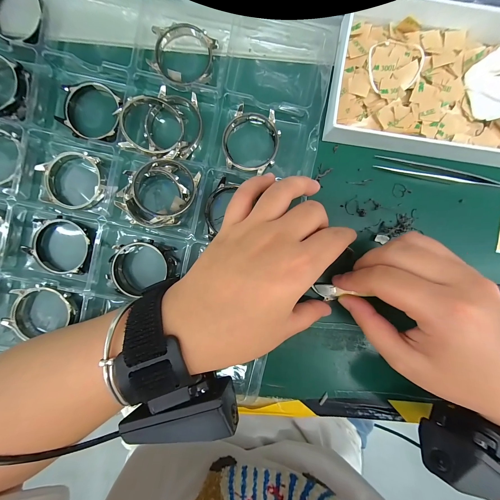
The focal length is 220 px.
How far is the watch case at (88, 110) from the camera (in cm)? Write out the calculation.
Edge pixels: (55, 116), (118, 116)
Physical span ≈ 5.2 cm
Span in pixels = 118 − 55 = 63 px
Distance from the camera = focal length × physical span ÷ span in pixels = 220 × 5.2 ÷ 63 = 18.2 cm
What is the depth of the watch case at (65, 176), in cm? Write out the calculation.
Edge pixels: (34, 169), (100, 169)
Physical span ≈ 5.4 cm
Span in pixels = 100 − 34 = 66 px
Distance from the camera = focal length × physical span ÷ span in pixels = 220 × 5.4 ÷ 66 = 18.0 cm
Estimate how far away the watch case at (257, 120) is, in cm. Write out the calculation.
Edge pixels: (243, 103), (243, 171)
Physical span ≈ 5.7 cm
Span in pixels = 171 − 103 = 68 px
Distance from the camera = focal length × physical span ÷ span in pixels = 220 × 5.7 ÷ 68 = 18.4 cm
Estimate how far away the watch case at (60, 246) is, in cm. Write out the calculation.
Edge pixels: (34, 229), (83, 267)
Physical span ≈ 5.1 cm
Span in pixels = √((83 − 34)² + (267 − 229)²) = 62 px
Distance from the camera = focal length × physical span ÷ span in pixels = 220 × 5.1 ÷ 62 = 18.1 cm
